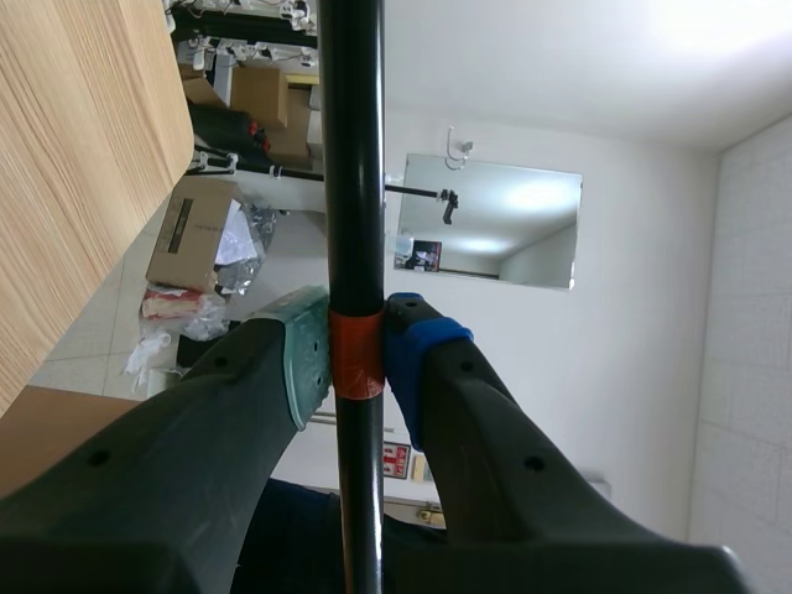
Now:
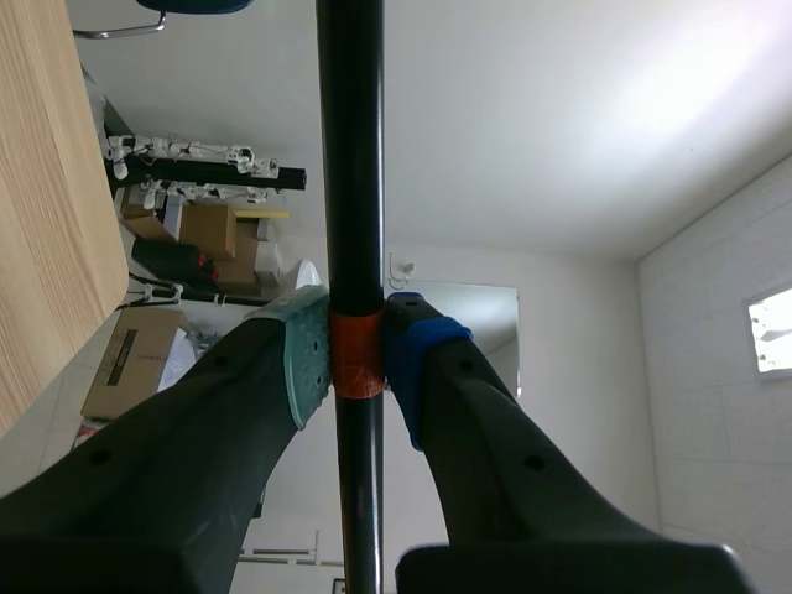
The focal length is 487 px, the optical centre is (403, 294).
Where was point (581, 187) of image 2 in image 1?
[677, 59]
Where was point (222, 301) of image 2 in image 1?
[277, 173]
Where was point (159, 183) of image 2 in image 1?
[207, 40]
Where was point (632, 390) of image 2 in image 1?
[692, 290]
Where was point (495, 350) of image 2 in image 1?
[553, 235]
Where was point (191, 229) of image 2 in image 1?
[242, 95]
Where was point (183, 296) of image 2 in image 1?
[238, 166]
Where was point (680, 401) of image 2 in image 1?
[743, 305]
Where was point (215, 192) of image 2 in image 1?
[267, 52]
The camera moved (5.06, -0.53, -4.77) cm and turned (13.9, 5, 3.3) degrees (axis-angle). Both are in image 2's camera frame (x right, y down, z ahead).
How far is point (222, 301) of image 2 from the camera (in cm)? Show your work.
Same point in image 1: (277, 173)
Lens distortion: small
Corrected for the turn = (277, 173) rotated by (-13.9, -5, -3.3) degrees = (231, 301)
Disparity in x = 231 - 222 = 9 px, too small to triangulate
Depth by eye: about 161.4 cm
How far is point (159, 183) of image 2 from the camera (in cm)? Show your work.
Same point in image 1: (207, 40)
Lens distortion: small
Corrected for the turn = (207, 40) rotated by (-13.9, -5, -3.3) degrees = (165, 181)
Disparity in x = 165 - 159 = 6 px, too small to triangulate
Depth by eye: about 189.9 cm
